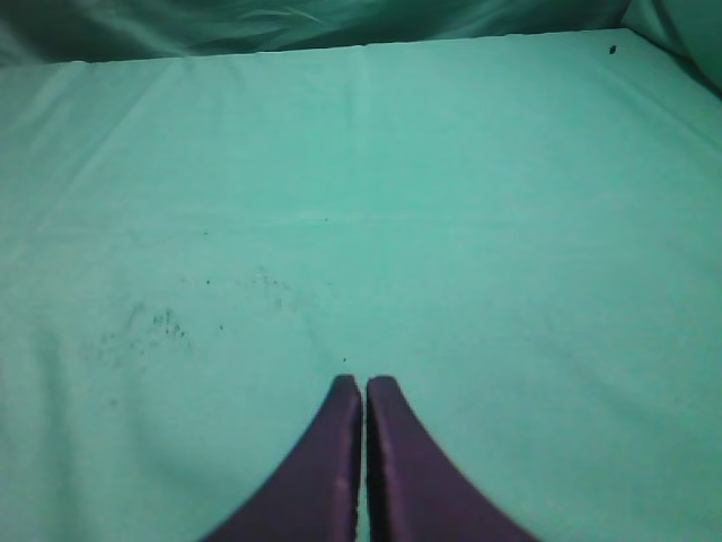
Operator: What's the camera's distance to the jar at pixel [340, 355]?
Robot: I don't see any jar in this image.
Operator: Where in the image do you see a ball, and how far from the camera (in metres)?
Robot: This photo doesn't show any ball.
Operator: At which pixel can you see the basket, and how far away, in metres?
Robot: The camera can't see the basket from here.
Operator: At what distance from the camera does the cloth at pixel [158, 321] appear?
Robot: 0.333 m
